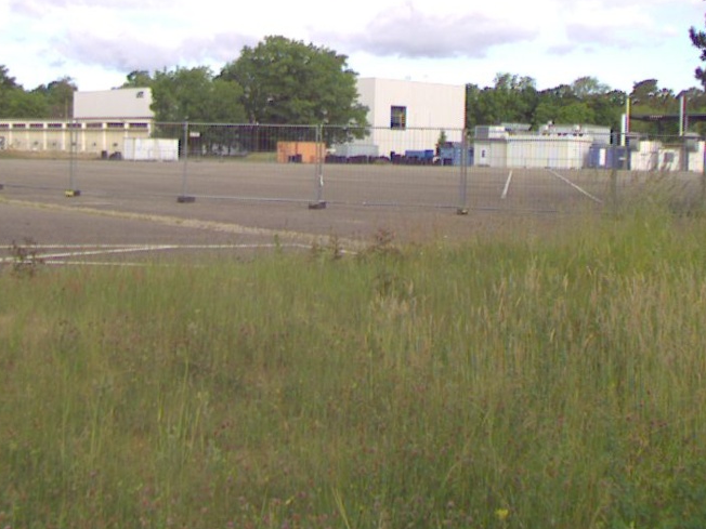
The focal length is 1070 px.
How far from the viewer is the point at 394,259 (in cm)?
967

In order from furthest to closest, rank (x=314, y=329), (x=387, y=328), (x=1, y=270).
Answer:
(x=1, y=270)
(x=314, y=329)
(x=387, y=328)

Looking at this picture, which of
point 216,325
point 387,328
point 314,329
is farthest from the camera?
point 314,329

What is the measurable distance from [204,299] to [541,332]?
81.2 inches

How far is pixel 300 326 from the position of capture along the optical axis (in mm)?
6685

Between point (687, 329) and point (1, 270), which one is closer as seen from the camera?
point (687, 329)

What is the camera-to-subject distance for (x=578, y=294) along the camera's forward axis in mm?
6686

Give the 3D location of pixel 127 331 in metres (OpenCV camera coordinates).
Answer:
(-1.32, 0.38, 6.21)

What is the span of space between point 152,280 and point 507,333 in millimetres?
2368

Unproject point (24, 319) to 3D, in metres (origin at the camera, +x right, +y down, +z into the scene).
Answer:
(-1.72, 0.28, 5.50)

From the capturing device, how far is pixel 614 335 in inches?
245

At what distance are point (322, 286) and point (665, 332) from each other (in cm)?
305

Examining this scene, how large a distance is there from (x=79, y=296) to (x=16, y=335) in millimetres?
785

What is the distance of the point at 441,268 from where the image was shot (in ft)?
27.0

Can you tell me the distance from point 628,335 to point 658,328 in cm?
52

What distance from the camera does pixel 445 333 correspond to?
6670 mm

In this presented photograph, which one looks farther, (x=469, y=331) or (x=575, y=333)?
(x=469, y=331)

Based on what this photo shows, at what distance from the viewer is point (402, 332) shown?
6.64 metres

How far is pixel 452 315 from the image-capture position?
697 centimetres

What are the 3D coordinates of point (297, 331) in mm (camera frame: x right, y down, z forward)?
(-351, 388, 6582)

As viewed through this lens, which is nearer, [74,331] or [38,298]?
[74,331]

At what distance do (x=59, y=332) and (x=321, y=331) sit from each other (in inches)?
62.7

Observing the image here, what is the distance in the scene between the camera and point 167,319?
21.1 ft
